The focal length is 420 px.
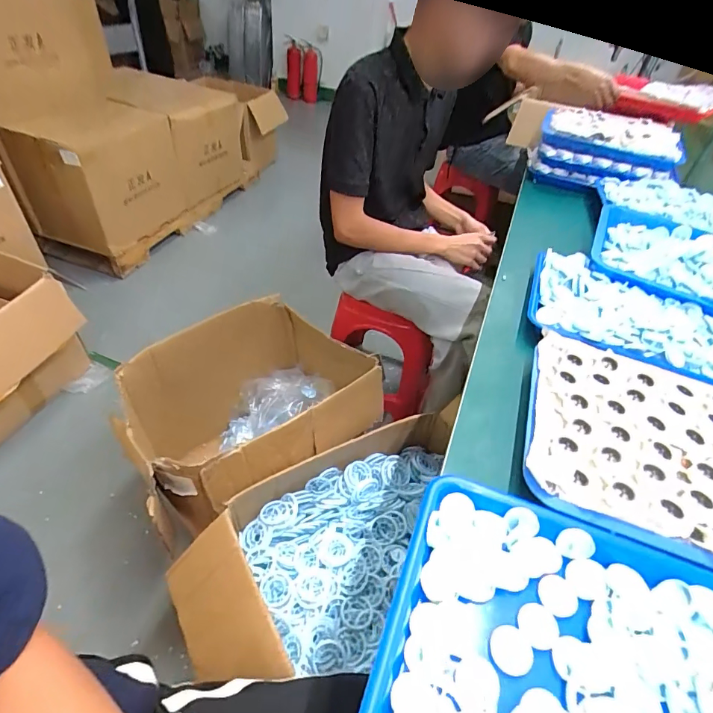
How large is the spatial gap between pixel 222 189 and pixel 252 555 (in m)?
2.256

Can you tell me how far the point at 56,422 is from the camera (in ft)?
4.200

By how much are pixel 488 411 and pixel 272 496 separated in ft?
1.622

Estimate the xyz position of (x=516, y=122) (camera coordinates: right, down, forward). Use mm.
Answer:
(454, -666, 1190)

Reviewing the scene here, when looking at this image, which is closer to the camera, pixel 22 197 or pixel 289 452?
pixel 289 452

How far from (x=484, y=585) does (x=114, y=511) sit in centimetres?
108.1

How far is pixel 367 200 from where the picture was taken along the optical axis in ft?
3.088

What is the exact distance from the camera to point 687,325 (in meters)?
0.603

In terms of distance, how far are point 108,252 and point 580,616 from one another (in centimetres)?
191.6

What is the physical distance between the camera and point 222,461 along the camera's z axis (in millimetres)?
789

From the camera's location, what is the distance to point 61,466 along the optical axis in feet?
3.924

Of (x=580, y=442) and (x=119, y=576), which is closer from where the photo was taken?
(x=580, y=442)

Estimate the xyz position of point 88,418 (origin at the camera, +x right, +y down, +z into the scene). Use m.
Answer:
(-0.831, 0.193, 1.295)

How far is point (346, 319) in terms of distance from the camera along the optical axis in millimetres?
1227

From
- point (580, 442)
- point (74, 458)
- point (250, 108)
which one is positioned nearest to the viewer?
point (580, 442)

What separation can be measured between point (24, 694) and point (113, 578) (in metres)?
0.869

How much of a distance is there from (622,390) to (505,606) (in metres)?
0.303

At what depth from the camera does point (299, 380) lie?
1244 mm

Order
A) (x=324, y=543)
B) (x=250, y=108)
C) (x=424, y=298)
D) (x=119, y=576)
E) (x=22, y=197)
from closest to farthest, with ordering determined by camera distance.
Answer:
(x=324, y=543) → (x=424, y=298) → (x=119, y=576) → (x=22, y=197) → (x=250, y=108)

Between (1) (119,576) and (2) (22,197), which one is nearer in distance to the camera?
(1) (119,576)

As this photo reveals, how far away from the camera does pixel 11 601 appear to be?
277 mm

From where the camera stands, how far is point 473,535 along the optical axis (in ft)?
1.269

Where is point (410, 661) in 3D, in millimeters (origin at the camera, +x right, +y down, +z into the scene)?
(41, 234, 320)
